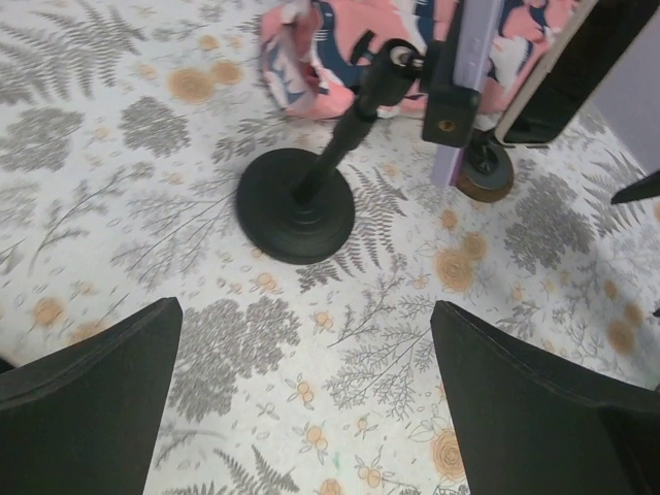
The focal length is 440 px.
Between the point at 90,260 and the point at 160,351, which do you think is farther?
the point at 90,260

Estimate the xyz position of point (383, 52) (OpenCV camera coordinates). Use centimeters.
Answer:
(2.8, -10.5, 24.0)

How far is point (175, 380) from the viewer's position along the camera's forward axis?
0.328m

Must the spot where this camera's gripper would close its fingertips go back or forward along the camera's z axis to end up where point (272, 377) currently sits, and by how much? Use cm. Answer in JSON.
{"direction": "forward", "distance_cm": 20.5}

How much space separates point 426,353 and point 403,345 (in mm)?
24

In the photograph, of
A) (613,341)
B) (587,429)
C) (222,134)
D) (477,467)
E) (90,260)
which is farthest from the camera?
(613,341)

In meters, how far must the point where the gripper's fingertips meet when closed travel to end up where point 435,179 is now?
0.163

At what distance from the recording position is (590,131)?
613 millimetres

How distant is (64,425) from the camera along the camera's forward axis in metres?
0.078

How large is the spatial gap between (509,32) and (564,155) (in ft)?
0.552

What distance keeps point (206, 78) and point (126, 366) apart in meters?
0.382

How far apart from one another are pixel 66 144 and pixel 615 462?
0.409m

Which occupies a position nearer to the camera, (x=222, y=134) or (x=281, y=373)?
(x=281, y=373)

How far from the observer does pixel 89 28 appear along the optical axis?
401 millimetres

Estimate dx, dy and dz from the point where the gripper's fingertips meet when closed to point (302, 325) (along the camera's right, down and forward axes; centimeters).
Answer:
(-1.6, 4.6, 22.8)

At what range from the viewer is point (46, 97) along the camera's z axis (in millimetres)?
365

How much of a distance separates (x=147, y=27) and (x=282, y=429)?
0.391 m

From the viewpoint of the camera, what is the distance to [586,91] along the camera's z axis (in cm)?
41.1

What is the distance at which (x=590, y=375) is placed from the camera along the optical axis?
0.088 m

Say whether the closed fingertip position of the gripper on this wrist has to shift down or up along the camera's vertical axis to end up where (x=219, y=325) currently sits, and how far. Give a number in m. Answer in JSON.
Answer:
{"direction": "down", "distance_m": 0.042}

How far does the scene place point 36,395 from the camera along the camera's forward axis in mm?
71

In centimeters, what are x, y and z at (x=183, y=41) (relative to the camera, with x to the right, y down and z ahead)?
(-14.5, -20.3, 43.2)

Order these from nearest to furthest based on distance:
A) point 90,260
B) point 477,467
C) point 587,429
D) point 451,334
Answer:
point 587,429 < point 477,467 < point 451,334 < point 90,260

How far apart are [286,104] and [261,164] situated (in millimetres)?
81

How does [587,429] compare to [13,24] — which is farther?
[13,24]

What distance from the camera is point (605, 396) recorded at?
7.3cm

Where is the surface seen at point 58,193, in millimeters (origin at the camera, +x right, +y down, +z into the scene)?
(-216, -43, 342)
